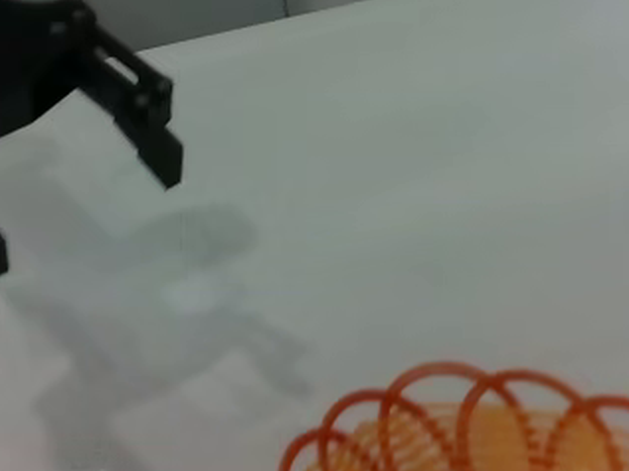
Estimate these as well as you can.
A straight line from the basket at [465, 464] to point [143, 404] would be fifteen centimetres long.
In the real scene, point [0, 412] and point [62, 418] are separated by three centimetres, point to point.
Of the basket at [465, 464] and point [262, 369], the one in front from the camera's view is the basket at [465, 464].
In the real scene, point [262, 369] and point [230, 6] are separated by one hundred seventy centimetres, point to point.
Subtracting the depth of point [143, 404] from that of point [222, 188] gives fifteen centimetres.
